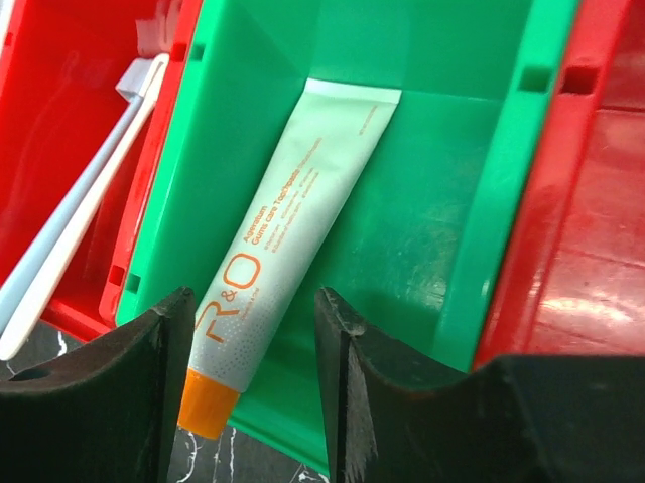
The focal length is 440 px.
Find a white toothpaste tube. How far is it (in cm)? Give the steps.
Pixel: (341, 116)
Edges: (184, 427), (356, 85)
Apparent size = sqrt((356 - 184)^2 + (427 - 85)^2) = 383 px
Real size: about 16.6 cm
Distance from the camera = focal length * real size / apparent size = 440 * 16.6 / 383 = 19.1 cm
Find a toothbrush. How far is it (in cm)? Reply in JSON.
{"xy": [139, 74], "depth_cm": 25.3}
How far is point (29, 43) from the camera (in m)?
0.214
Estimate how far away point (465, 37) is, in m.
0.145
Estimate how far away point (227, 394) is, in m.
0.159
